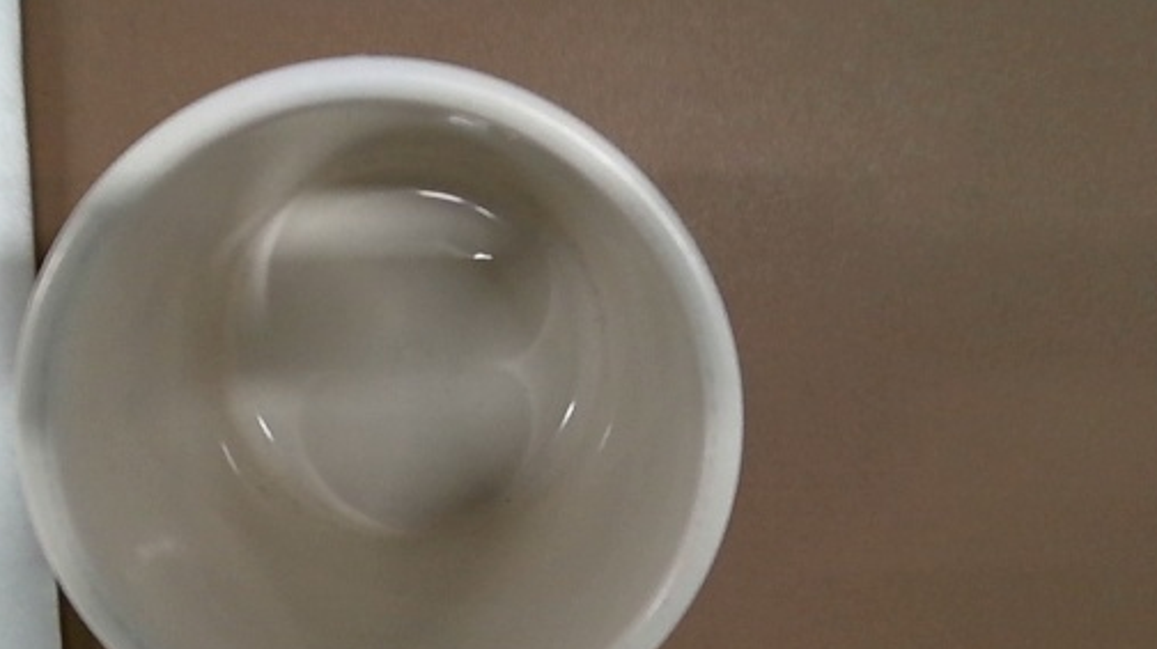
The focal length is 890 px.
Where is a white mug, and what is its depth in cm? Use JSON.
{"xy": [382, 388], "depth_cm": 19.6}
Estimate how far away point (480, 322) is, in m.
0.191
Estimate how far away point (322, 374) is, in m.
0.195
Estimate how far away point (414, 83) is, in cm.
12.3
